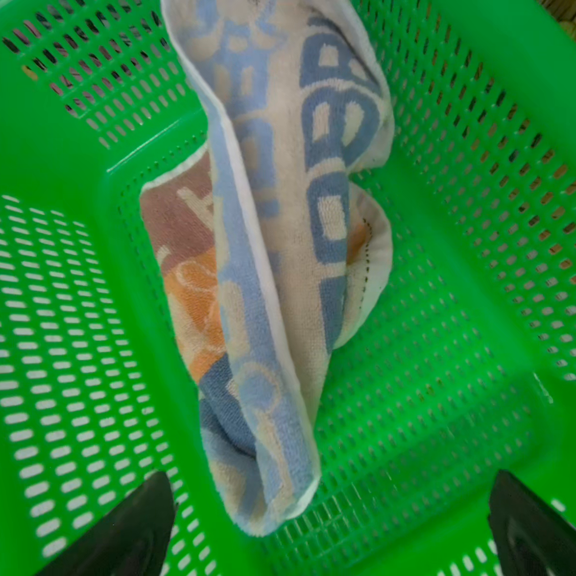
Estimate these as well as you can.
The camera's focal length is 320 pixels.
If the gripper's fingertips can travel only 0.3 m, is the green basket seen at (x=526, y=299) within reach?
yes
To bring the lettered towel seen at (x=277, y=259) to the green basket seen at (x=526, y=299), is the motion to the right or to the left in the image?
right
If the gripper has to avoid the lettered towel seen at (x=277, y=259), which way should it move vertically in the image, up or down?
down
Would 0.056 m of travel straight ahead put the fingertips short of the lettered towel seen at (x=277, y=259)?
yes
